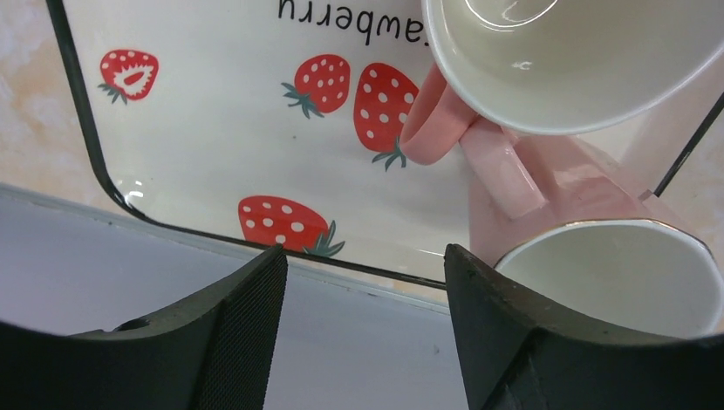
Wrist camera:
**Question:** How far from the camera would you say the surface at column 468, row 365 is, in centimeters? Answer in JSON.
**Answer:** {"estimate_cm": 11.6}

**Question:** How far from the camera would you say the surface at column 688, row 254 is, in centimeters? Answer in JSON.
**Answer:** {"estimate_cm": 12.0}

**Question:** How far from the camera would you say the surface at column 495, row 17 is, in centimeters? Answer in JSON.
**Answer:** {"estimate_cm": 18.8}

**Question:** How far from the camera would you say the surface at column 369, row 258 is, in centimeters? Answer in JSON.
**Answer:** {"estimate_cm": 27.8}

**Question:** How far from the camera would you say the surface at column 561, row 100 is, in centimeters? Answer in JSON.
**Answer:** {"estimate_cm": 12.0}

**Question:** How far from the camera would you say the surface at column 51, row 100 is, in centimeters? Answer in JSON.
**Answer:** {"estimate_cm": 25.7}

